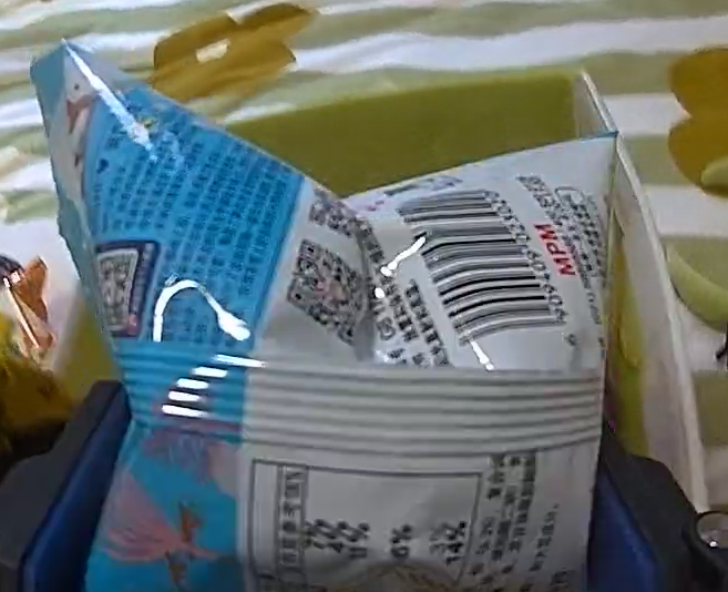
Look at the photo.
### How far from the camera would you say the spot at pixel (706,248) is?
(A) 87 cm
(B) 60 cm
B

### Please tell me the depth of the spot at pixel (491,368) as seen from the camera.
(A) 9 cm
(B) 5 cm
A

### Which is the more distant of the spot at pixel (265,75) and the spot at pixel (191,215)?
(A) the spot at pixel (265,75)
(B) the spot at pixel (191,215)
A

